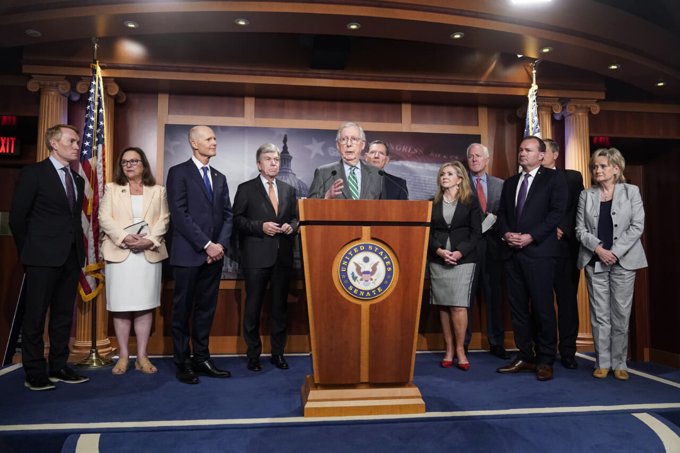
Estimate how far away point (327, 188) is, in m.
2.76
